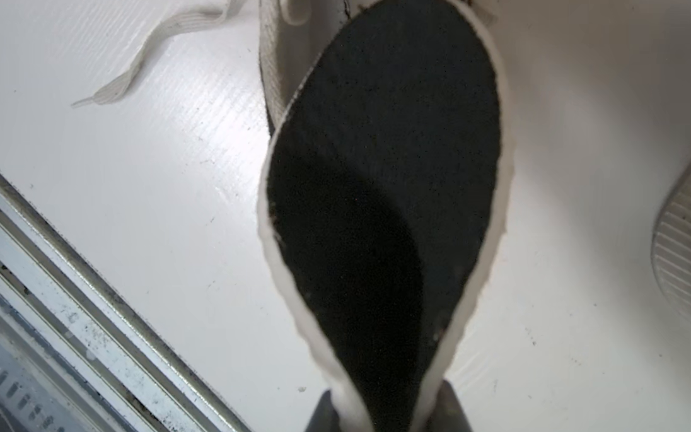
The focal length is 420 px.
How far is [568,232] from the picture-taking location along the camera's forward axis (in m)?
0.216

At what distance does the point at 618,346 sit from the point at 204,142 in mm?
252

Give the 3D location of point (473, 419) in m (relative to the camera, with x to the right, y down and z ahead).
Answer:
(0.076, 0.110, 0.257)

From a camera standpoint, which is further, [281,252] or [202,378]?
[202,378]

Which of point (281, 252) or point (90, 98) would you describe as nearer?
point (281, 252)

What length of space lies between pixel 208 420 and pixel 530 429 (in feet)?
0.670

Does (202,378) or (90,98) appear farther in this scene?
(202,378)

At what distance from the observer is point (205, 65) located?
0.770ft

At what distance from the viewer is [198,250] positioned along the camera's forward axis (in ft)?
0.878

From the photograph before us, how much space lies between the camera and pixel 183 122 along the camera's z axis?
247 millimetres

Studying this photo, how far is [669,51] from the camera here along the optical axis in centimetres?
18.2

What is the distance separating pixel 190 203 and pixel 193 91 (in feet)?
0.203

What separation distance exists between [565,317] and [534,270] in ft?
0.099

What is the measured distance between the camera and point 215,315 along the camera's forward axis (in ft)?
0.912

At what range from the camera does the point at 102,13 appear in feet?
0.785

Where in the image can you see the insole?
[391,168]

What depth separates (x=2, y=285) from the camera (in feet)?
1.025

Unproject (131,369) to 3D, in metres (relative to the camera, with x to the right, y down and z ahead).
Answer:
(-0.141, 0.093, 0.303)
